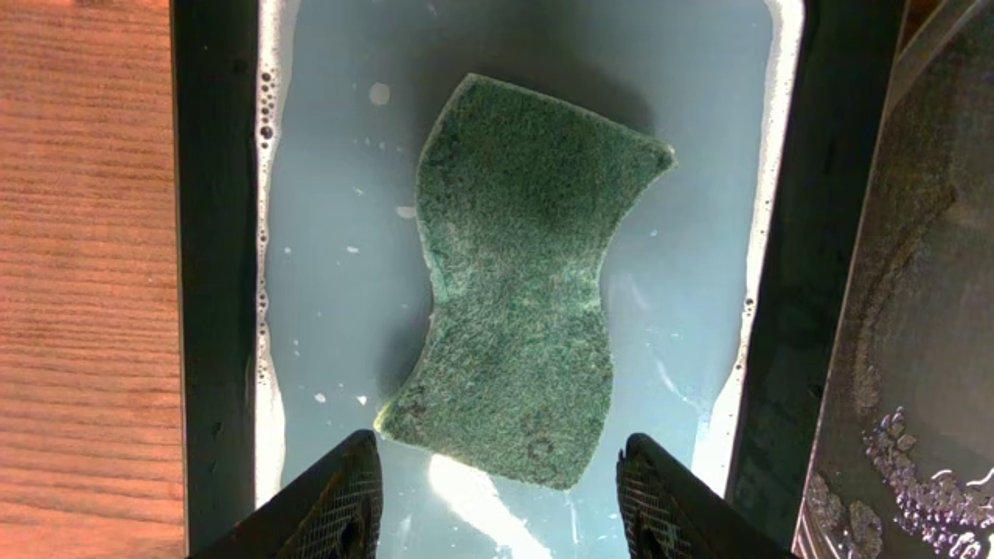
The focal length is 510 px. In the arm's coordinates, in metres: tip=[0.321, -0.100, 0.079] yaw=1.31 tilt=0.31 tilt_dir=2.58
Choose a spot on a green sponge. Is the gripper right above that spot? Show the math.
Green sponge: pixel (536, 171)
Spot straight below the gripper: (480, 360)
Error right in the image ≈ 0.016 m
Error up in the image ≈ 0.056 m
Image right, in the arm's axes = (cos(yaw), sin(yaw)) = (cos(1.31), sin(1.31)) = (0.258, 0.966)
Image up, in the arm's axes = (-sin(yaw), cos(yaw)) = (-0.966, 0.258)
Move = error right × image right + error up × image up = 0.016 × (0.258, 0.966) + 0.056 × (-0.966, 0.258) = (-0.050, 0.030) m
New position = tip + move = (0.321, -0.100) + (-0.050, 0.030) = (0.271, -0.070) m
Distance to move = √((-0.050)² + 0.030²) = 0.058 m
Lined up (within 0.02 m)? 0.058 ≥ 0.02, so no
